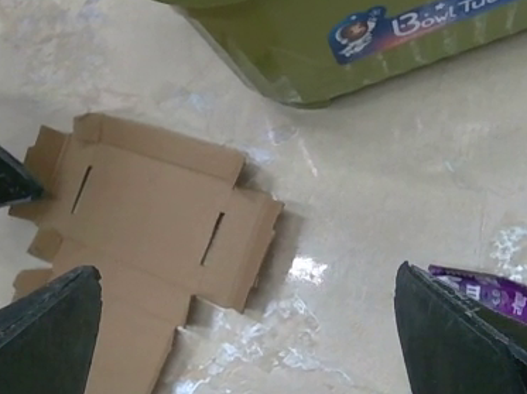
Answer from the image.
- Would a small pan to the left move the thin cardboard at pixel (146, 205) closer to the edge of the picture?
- no
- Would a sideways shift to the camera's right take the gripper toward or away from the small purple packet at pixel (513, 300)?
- toward
